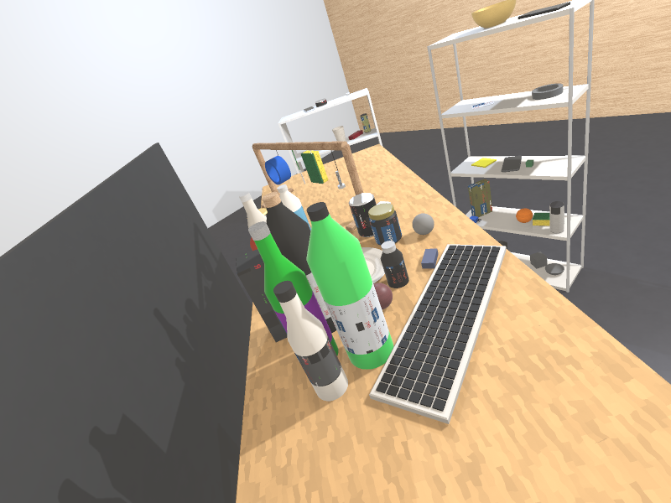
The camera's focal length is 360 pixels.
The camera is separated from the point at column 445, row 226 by 95.8 centimetres.
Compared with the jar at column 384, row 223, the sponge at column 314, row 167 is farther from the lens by 28.1 centimetres.
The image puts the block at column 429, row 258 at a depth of 83.6 centimetres.
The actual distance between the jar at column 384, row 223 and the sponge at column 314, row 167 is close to 40.2 centimetres.
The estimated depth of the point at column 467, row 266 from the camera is 77.4 centimetres.
